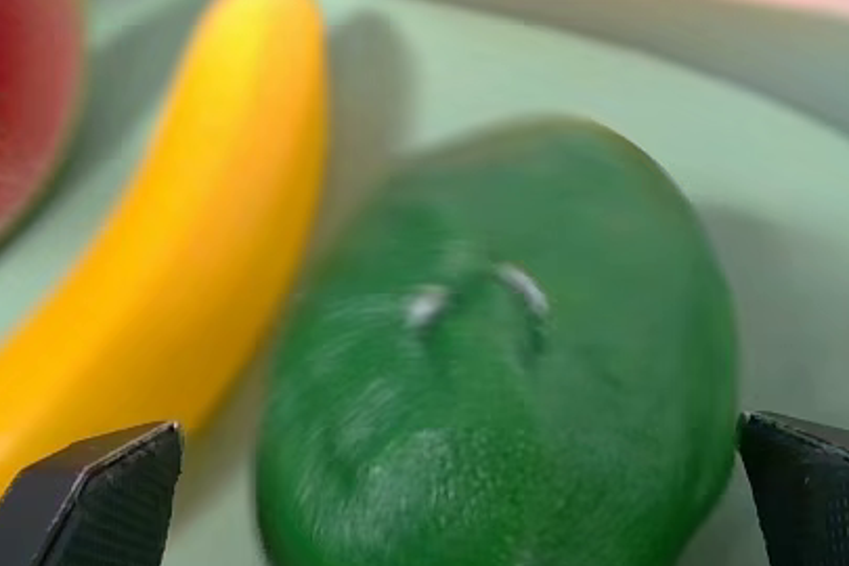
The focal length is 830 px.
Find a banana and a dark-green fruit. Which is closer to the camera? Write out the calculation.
Banana: at (168, 300), depth ≈ 13.7 cm
Dark-green fruit: at (495, 462), depth ≈ 7.8 cm
Compare the depths: 7.8 < 13.7
Closer: dark-green fruit
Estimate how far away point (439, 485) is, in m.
0.08
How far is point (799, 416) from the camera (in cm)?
11.1
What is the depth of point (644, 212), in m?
0.09
